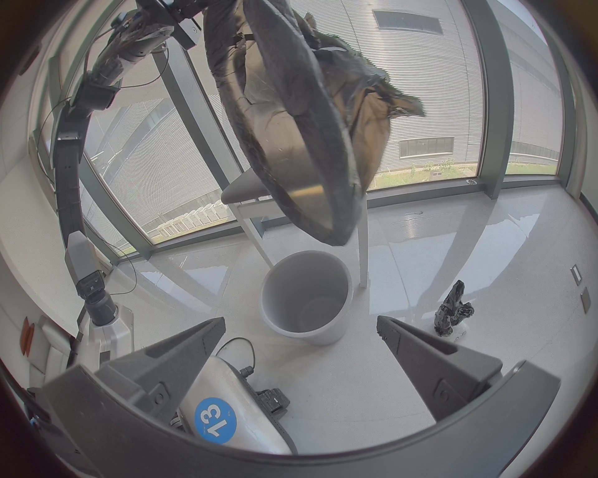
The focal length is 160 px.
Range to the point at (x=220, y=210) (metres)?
1.003m
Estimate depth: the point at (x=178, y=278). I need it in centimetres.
92.6cm
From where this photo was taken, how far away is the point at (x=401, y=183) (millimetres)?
787mm
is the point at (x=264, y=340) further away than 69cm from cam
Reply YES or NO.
NO
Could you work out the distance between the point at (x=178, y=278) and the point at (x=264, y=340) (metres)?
0.811m
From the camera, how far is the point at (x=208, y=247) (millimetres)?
1061mm
